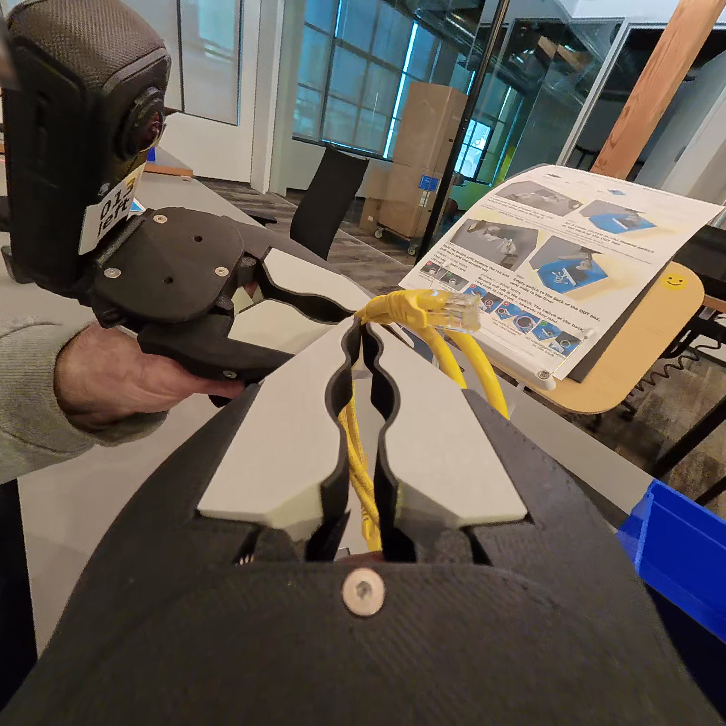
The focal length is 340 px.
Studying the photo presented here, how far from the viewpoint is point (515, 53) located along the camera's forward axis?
376.1 centimetres

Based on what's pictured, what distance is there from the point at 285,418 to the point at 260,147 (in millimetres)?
5877

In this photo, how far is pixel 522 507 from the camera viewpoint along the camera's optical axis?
66mm

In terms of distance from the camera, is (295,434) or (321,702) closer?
(321,702)

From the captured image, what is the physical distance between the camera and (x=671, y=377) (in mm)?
2890

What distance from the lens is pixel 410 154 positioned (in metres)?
3.715

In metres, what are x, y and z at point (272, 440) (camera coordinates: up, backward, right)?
(-0.018, -0.079, -0.021)

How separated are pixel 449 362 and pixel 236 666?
0.349 feet

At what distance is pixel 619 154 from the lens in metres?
2.156

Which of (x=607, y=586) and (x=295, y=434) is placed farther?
(x=295, y=434)

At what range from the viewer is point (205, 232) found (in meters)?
0.169

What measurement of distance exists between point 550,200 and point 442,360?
1.838 feet

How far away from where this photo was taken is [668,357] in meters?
1.730

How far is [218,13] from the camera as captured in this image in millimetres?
3996

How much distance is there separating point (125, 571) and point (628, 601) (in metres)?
0.079

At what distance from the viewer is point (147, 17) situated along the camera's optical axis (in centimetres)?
361.8

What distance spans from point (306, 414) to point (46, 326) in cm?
19.5

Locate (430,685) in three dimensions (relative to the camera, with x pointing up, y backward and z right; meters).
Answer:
(-0.039, -0.042, 0.008)

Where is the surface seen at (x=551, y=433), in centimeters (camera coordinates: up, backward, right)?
(-12.7, -62.6, 34.1)

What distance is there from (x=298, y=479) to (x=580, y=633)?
5.0 centimetres
